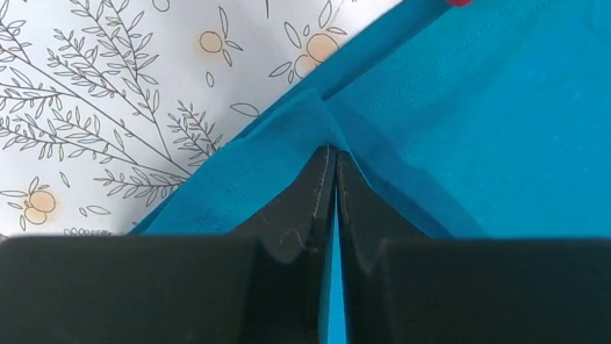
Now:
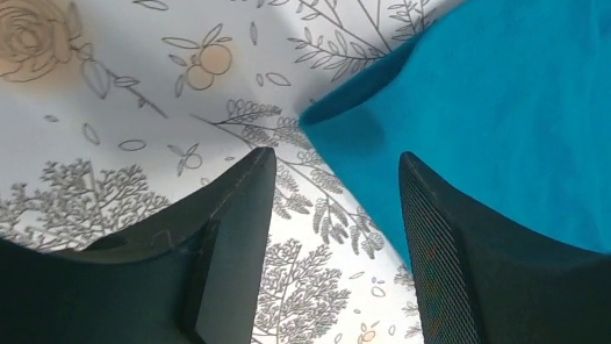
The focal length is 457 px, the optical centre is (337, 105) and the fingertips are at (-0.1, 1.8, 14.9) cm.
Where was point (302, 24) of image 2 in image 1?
[102, 167]
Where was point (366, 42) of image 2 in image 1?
[165, 172]
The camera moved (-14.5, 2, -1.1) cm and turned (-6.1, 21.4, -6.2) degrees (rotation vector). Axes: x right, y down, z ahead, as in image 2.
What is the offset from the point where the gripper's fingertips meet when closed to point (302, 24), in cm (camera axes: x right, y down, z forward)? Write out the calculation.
In image 1: (102, 167)
Lens distortion: small
With the camera's turn undone = (102, 167) rotated by (6.1, -21.4, 6.2) degrees = (-183, 85)
Shift in x = -183 - 302 = -485 px
Pixels from centre = -183 - 337 = -520 px
Depth = (focal length * move right - pixels from centre * move ahead) / shift = (457 * (-14.5) - (-520) * (-1.1)) / (-485) = (-6626.5 - 572) / (-485) = -7198.5 / (-485) = 14.8 cm
Right of the camera = (x - centre x) * depth / focal length = (302 - 337) * 14.8 / 457 = -1.1 cm
Down from the camera = (y - centre y) * depth / focal length = (24 - 105) * 14.8 / 457 = -2.6 cm
Offset = (right, down, depth) - fingertips = (-1.1, -2.6, 14.8) - (-0.1, 1.8, 14.9) = (-1.0, -4.4, -0.1) cm
Between the fingers? no
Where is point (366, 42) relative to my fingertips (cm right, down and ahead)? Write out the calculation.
In image 1: (165, 172)
Lens distortion: small
With the camera's turn undone = (165, 172) rotated by (6.1, -21.4, 6.2) degrees = (-77, 99)
Shift in x = -77 - 366 = -443 px
Pixels from centre = -77 - 337 = -414 px
Depth = (focal length * move right - pixels from centre * move ahead) / shift = (457 * (-14.5) - (-414) * (-1.1)) / (-443) = (-6626.5 - 455.4) / (-443) = -7081.9 / (-443) = 16.0 cm
Right of the camera = (x - centre x) * depth / focal length = (366 - 337) * 16.0 / 457 = 1.0 cm
Down from the camera = (y - centre y) * depth / focal length = (42 - 105) * 16.0 / 457 = -2.2 cm
Offset = (right, down, depth) - fingertips = (1.0, -2.2, 16.0) - (-0.1, 1.8, 14.9) = (1.1, -4.0, 1.1) cm
Between the fingers? no
